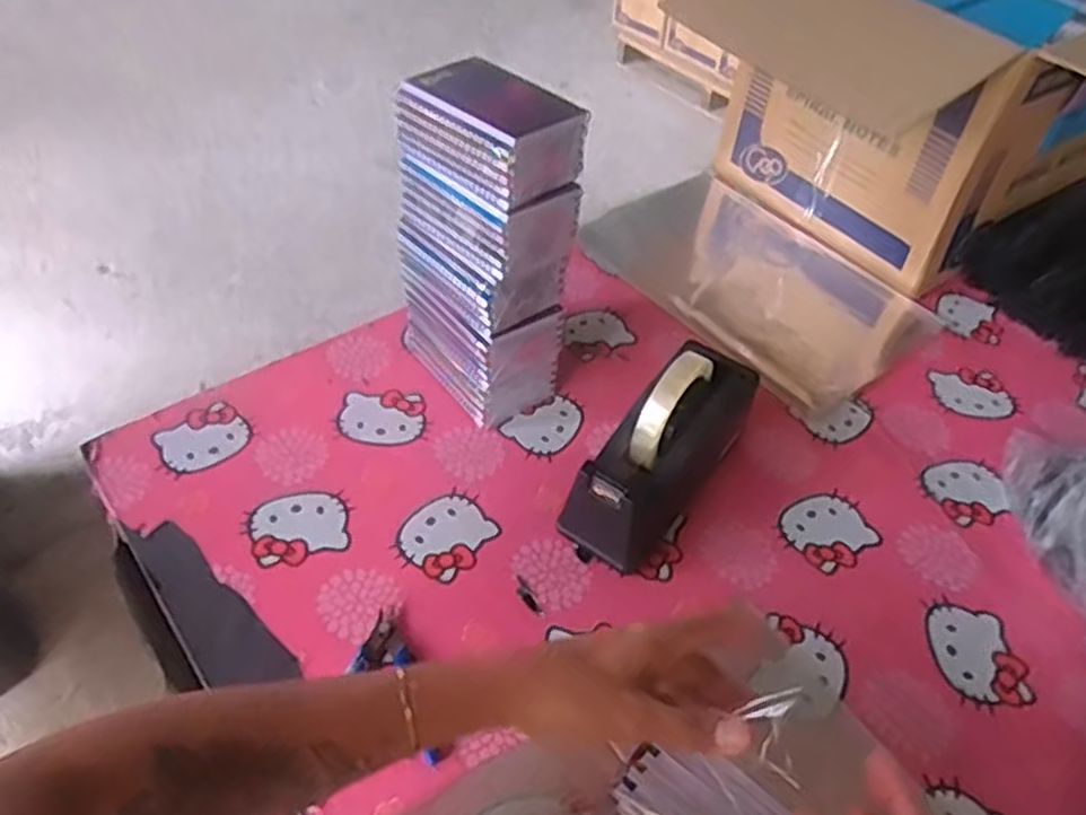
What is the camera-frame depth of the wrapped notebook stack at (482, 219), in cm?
73.1
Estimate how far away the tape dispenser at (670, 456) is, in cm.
69.1
